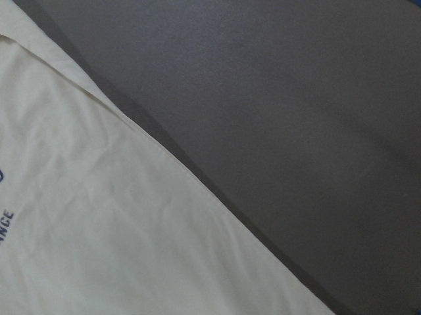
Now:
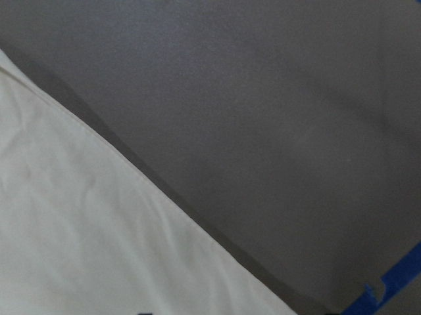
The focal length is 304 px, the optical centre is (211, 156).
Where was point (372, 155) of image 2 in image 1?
out of view
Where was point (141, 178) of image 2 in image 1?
[213, 199]
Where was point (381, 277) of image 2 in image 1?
out of view
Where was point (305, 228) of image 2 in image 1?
[363, 254]
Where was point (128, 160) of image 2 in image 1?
[201, 182]
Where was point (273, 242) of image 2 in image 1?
[333, 265]
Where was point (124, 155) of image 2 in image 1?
[198, 178]
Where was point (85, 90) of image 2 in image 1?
[165, 119]
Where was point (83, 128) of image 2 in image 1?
[162, 152]
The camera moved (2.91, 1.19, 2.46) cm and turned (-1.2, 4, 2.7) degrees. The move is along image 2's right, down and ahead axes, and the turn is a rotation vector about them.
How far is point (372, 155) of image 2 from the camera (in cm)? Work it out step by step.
Same point in image 1: out of view, so can't triangulate
Estimated depth ≈ 15.6 cm
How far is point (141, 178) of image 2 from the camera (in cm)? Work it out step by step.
Same point in image 1: (213, 199)
Lens distortion: small
With the camera's turn undone = (213, 199) rotated by (1.2, -4, -2.7) degrees = (194, 193)
Parallax in x = 194 − 141 = 53 px
Pixels from centre = 194 − 211 = -17 px
Depth = (focal length × move right − pixels from centre × move ahead) ÷ parallax = (304 × 2.91 − (-17) × 2.46) ÷ 53 = (884.64 − (-41.82)) ÷ 53 = 926.46 ÷ 53 = 17.5 cm
